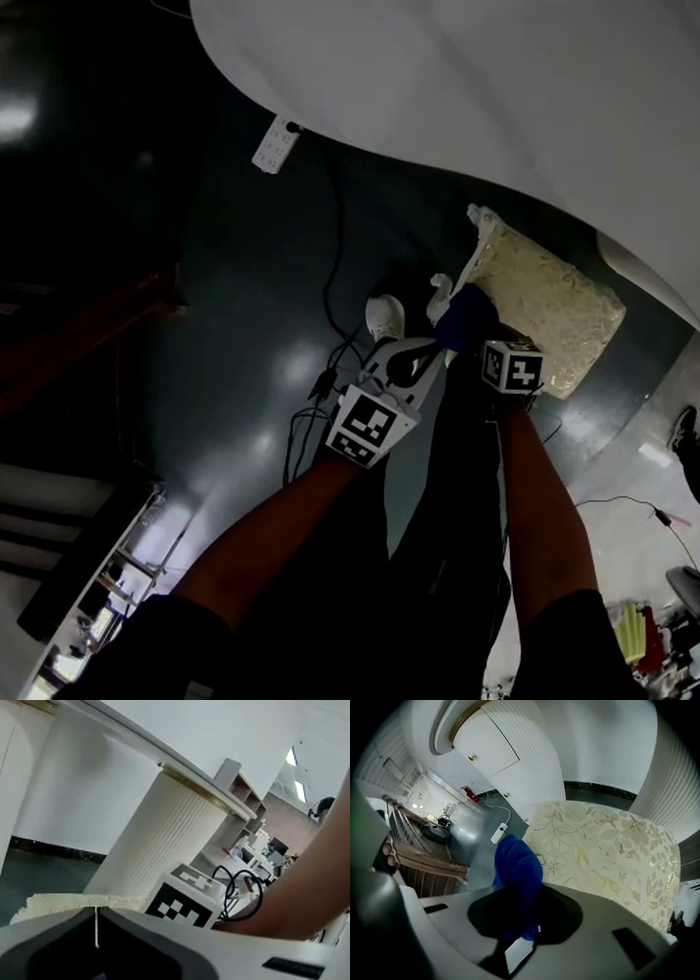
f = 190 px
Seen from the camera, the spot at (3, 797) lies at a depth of 0.261 meters.
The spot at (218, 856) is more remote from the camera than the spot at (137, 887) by 0.845 meters.
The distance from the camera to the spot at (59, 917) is 0.083 meters.
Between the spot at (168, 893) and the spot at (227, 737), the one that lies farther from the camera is the spot at (227, 737).
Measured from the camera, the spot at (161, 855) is 0.662 meters away.
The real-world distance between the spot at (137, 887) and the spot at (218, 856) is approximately 0.967 meters.
